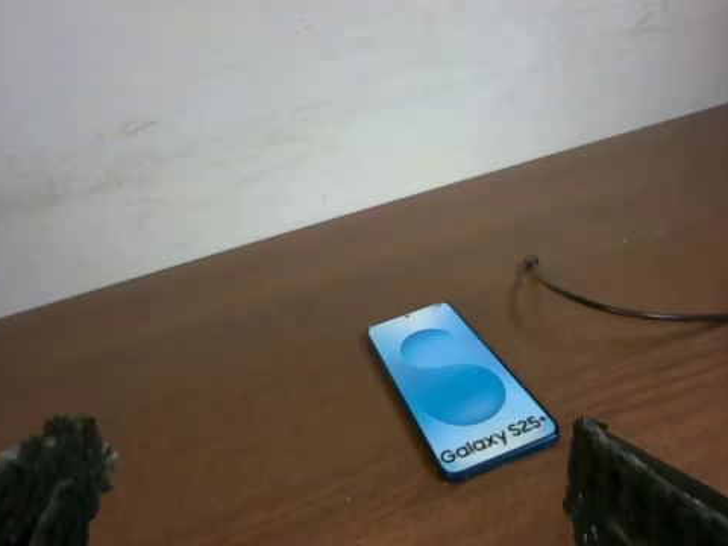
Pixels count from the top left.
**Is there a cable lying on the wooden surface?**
Yes, a dark cable.

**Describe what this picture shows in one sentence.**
A blue phone with Galaxy S25+ on its face lies on a brown wooden surface near a dark cable, with a pale wall behind and dark gripper fingers at the lower edges.

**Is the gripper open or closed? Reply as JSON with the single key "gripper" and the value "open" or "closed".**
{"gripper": "open"}

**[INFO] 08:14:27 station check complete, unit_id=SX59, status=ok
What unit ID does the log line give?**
The unit ID in the log line is SX59.

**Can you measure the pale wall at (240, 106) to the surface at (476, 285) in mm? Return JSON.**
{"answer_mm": 326}

